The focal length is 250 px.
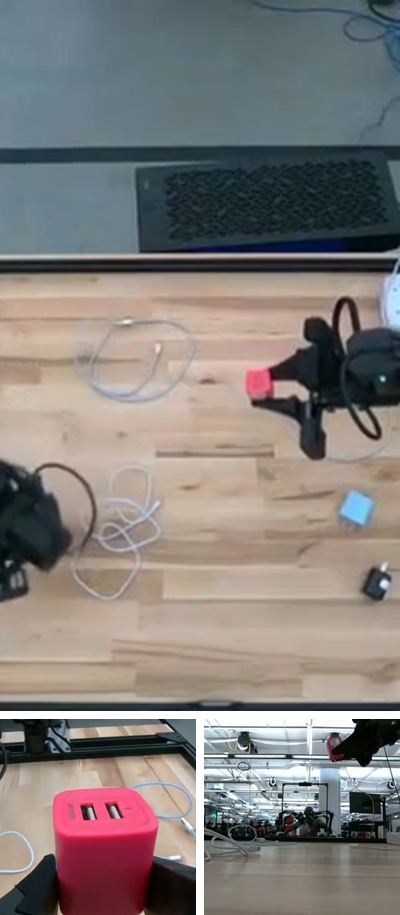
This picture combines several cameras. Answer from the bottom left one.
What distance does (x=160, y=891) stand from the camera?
0.086 m

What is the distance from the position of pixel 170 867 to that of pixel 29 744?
0.551 meters

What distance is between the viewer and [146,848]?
8.0 centimetres

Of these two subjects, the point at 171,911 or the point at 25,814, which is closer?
the point at 171,911

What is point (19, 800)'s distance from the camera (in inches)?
18.78

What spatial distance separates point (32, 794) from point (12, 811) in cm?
6.2

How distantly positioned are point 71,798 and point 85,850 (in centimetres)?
2.2

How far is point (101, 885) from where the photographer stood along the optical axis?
0.082 m

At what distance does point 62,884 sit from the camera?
0.082m

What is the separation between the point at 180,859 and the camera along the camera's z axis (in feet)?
1.310

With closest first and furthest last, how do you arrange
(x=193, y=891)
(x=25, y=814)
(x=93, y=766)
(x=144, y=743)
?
(x=193, y=891)
(x=25, y=814)
(x=93, y=766)
(x=144, y=743)

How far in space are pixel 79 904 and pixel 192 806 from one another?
461 mm

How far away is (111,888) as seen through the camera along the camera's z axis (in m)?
0.084

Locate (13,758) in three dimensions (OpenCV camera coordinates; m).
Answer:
(-0.204, -0.140, 0.573)

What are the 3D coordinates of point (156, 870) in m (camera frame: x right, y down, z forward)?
(0.020, 0.019, 0.091)

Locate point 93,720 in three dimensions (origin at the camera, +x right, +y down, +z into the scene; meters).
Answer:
(-0.058, -1.050, 2.701)

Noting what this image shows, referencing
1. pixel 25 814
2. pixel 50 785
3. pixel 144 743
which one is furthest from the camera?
pixel 144 743

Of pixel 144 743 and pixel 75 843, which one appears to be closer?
pixel 75 843

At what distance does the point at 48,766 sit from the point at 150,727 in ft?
1.202

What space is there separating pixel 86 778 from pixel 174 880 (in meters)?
0.485

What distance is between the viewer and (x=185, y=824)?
17.88 inches

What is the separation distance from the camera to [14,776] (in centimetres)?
54.0

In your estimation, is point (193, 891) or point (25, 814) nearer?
point (193, 891)
